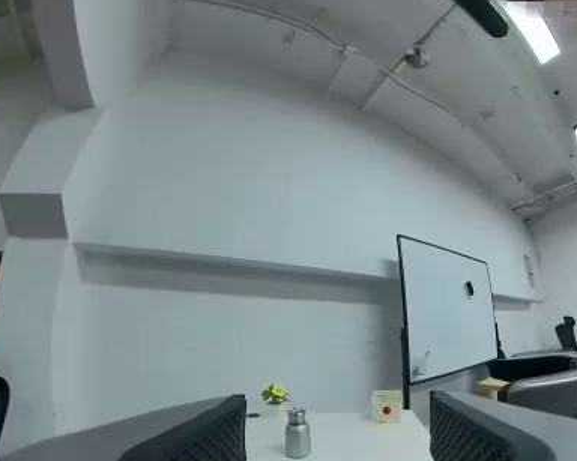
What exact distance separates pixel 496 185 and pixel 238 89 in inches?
146.29

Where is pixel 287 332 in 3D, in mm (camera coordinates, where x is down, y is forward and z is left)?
(589, 1244, 21)

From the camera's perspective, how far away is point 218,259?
122.4cm

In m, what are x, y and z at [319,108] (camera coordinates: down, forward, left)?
(-1.096, 1.988, -0.235)

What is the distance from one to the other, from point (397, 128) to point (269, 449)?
2.880 m

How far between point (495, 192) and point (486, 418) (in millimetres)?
4349

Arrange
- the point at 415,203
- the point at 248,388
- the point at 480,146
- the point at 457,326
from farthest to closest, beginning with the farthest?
1. the point at 480,146
2. the point at 415,203
3. the point at 457,326
4. the point at 248,388

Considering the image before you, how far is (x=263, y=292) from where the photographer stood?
1.314 metres

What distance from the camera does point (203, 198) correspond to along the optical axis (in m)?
1.297

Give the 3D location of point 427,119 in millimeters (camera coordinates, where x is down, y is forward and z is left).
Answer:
(-1311, 2175, -1442)

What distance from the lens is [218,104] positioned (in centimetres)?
165.5

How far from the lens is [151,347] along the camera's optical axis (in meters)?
1.030

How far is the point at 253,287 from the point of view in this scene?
1310 millimetres

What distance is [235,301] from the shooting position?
1.251m

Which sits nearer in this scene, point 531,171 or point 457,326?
point 457,326

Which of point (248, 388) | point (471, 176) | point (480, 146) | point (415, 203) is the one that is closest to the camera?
point (248, 388)

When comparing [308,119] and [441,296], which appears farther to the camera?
[308,119]

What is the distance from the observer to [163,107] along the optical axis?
151.3cm

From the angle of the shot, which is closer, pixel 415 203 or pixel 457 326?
pixel 457 326

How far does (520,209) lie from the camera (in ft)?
9.537

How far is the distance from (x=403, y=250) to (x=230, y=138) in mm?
1349

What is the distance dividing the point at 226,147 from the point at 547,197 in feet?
16.043

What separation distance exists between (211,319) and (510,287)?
333.4 cm
